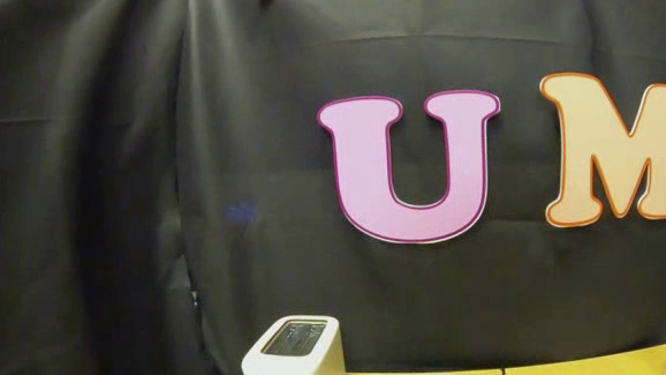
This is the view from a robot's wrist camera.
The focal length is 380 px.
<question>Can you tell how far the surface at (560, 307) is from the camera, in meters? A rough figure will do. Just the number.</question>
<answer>0.58</answer>
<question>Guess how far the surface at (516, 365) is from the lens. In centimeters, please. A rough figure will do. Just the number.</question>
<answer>61</answer>
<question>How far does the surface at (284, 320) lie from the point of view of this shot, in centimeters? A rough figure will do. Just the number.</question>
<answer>65</answer>
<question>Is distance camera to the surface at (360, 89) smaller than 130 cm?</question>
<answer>yes</answer>
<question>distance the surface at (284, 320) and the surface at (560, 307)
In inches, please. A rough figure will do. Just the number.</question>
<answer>21</answer>
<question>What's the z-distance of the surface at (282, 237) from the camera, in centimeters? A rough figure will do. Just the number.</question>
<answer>73</answer>
